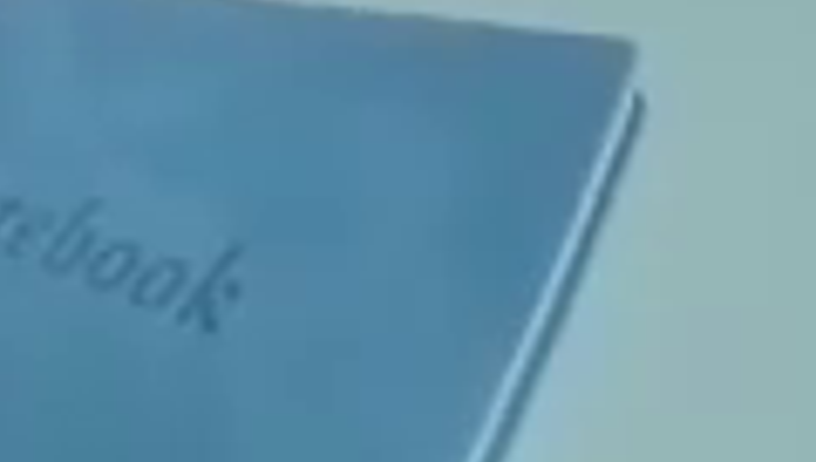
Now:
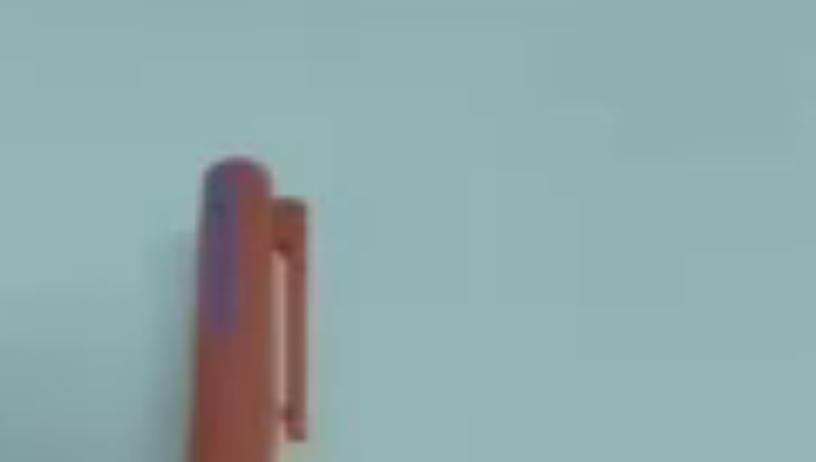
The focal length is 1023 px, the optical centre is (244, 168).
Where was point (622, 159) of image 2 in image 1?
out of view
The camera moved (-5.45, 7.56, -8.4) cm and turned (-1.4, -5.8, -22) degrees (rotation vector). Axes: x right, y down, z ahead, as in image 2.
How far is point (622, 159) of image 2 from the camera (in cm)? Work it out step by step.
In image 1: out of view, so can't triangulate
Depth by eye ~ 17.8 cm
